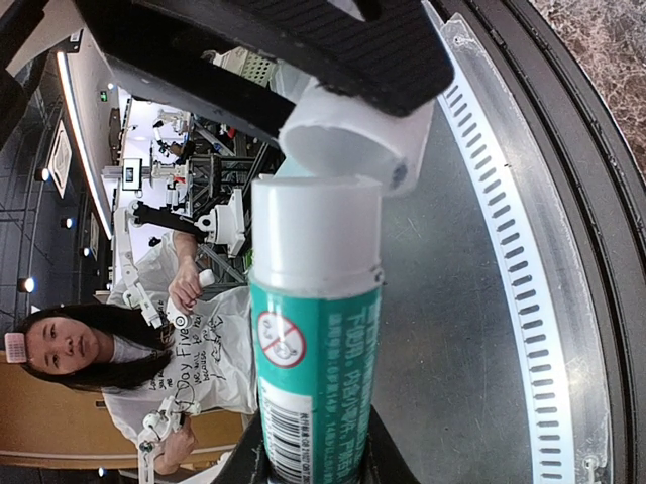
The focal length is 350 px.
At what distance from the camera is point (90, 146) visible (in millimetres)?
4292

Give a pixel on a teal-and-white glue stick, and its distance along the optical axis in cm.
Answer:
[316,333], 5.0 cm

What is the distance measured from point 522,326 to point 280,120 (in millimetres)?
233

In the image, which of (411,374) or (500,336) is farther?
(411,374)

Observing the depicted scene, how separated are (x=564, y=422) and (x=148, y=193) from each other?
3.549m

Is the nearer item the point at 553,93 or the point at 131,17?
the point at 131,17

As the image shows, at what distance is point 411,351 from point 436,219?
0.136 meters

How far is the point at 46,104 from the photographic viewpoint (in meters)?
3.659

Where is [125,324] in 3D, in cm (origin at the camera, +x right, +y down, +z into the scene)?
(-52.5, 22.8, 85.2)

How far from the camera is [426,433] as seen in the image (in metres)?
0.303

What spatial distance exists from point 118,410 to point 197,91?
913mm

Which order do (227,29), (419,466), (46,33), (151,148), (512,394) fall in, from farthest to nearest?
(151,148)
(419,466)
(512,394)
(46,33)
(227,29)

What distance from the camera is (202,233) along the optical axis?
2.870 ft

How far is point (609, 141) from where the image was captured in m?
0.154

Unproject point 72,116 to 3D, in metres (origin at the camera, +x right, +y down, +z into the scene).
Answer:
(-3.468, -1.814, 3.913)

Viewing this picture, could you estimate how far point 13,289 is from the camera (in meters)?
3.358

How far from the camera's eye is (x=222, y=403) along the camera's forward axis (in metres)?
0.909

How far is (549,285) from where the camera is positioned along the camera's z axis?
19.9cm
